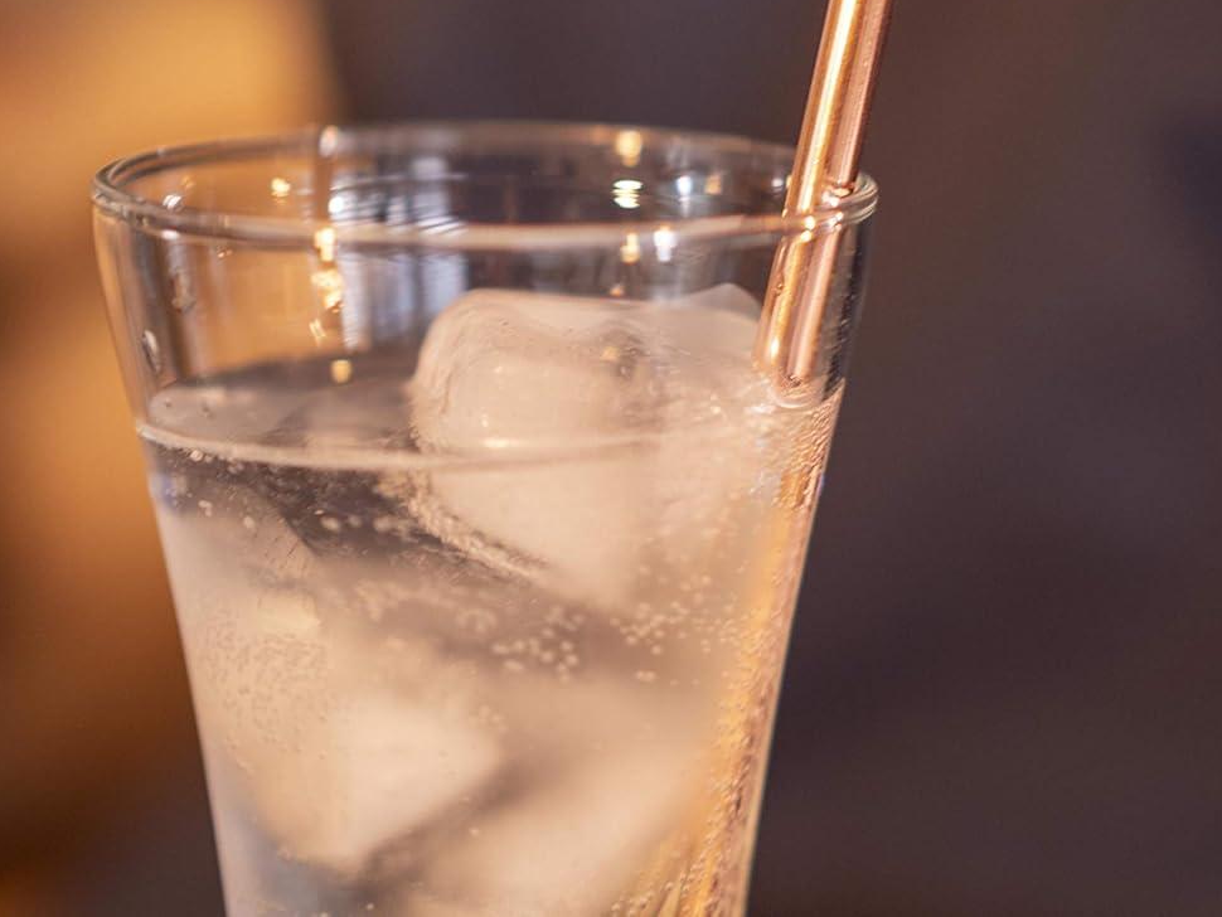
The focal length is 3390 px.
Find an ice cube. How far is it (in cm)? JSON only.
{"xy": [311, 700], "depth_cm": 31.7}
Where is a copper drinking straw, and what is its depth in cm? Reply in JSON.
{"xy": [852, 40], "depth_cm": 33.0}
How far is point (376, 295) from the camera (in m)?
0.324
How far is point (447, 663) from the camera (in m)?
0.312
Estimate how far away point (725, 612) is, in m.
0.325
